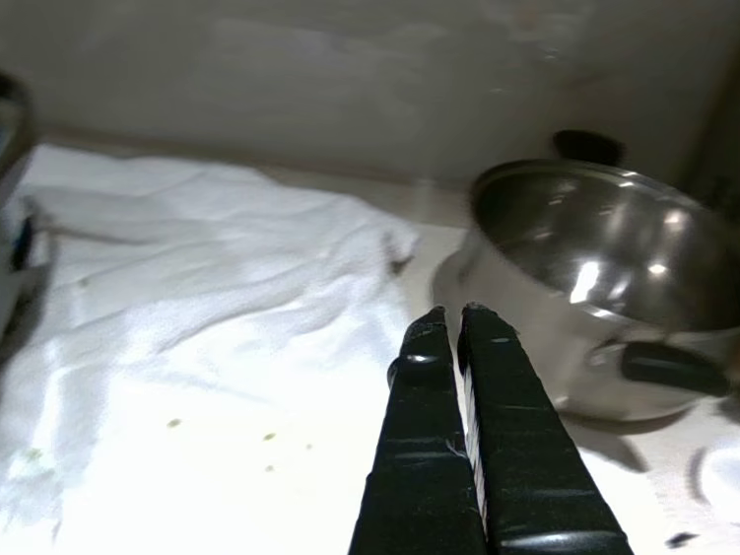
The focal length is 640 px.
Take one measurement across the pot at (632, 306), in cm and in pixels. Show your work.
Physical span: about 20.3 cm
Endpoints: (471, 228), (730, 354)
Span in pixels = sqrt((730 - 471)^2 + (354 - 228)^2) = 288 px
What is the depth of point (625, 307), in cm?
57.6
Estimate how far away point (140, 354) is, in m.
0.444
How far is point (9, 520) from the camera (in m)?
0.342
